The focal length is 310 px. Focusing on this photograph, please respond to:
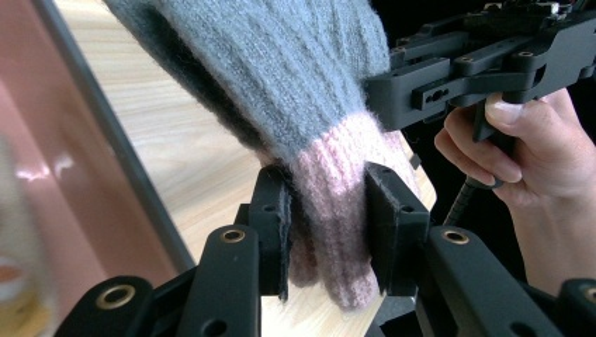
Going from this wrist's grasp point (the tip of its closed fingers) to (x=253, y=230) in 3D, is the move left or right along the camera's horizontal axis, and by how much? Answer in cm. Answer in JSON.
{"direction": "left", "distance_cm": 2.0}

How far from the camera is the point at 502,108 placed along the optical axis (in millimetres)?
156

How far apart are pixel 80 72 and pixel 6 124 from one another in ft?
0.292

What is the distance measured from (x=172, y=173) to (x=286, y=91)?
0.187m

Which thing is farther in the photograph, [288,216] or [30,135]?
[30,135]

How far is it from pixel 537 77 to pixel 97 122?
0.208 m

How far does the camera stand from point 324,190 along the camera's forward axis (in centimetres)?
8.9

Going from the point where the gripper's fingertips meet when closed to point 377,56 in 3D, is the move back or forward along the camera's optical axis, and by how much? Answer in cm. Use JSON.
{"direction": "forward", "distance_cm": 2.2}

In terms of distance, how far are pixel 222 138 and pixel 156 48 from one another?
0.193m

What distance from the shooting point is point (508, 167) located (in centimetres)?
20.2

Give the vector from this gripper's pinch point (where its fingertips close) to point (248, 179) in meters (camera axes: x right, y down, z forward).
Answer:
(-0.058, 0.003, 0.183)

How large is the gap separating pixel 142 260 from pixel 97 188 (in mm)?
46

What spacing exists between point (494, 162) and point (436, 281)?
177mm

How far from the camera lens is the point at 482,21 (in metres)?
0.173

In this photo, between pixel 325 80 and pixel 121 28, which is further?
pixel 121 28

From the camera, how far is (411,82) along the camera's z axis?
128mm

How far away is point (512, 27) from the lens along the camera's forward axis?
0.518 ft

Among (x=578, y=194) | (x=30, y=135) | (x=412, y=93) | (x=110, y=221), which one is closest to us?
(x=412, y=93)

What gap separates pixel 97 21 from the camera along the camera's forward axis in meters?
0.255

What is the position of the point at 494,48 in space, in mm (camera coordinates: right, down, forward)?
(94, -58, 145)

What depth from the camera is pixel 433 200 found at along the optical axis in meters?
0.574

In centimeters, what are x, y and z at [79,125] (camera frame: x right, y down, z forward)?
(-11.1, -2.2, 15.4)

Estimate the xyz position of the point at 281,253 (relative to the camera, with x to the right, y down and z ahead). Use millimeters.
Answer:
(-4, 21, 76)

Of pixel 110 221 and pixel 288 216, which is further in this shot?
pixel 110 221

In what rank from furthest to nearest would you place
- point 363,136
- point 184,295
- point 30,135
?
point 30,135 > point 363,136 > point 184,295

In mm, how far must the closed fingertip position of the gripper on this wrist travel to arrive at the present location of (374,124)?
37

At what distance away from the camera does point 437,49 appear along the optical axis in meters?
0.170
